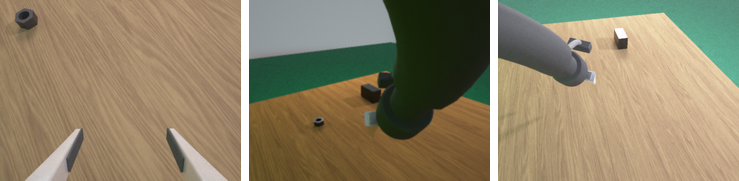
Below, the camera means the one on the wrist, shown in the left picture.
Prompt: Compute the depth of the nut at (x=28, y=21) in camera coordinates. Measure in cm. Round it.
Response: Estimated at 28 cm.

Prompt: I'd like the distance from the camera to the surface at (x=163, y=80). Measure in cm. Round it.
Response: The surface at (x=163, y=80) sits about 24 cm away.

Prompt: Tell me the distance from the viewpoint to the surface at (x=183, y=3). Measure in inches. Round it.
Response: It's roughly 12 in from the lens.

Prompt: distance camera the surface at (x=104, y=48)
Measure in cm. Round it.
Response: Close to 27 cm.

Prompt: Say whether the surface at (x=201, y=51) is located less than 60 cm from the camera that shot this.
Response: Yes.

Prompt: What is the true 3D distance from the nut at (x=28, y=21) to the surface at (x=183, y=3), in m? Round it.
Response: It's about 0.28 m.

